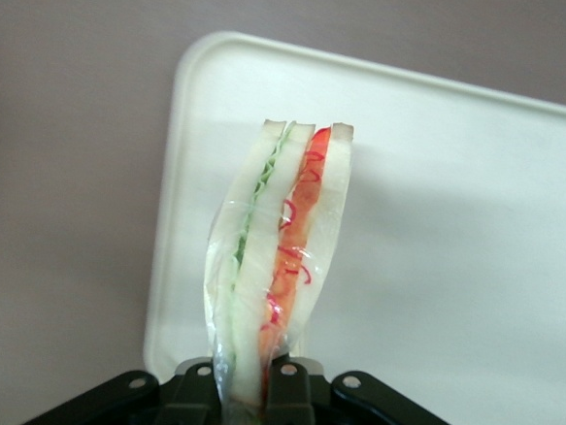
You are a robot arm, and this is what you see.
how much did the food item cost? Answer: Can't tell from the photo.
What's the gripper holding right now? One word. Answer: Sandwich
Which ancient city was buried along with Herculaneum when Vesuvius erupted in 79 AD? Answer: Pompeii was buried in that eruption.
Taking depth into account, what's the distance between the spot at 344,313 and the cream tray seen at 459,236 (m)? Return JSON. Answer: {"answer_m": 0.097}
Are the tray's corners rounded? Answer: Yes, the tray's visible corners are rounded.
